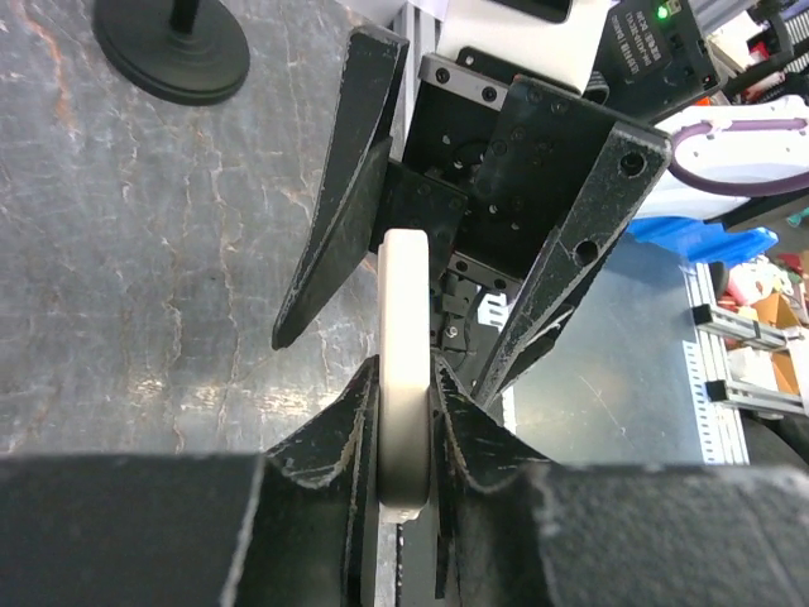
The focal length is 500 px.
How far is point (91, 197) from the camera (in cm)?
33.0
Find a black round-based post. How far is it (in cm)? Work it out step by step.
Pixel: (181, 49)
Endpoints: (105, 53), (248, 53)
Apparent span = 248 - 105 = 143 px
Real span: about 10.6 cm
Distance from the camera = focal length * real span / apparent span = 500 * 10.6 / 143 = 37.1 cm
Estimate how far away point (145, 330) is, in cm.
32.5
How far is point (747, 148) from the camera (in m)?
0.35
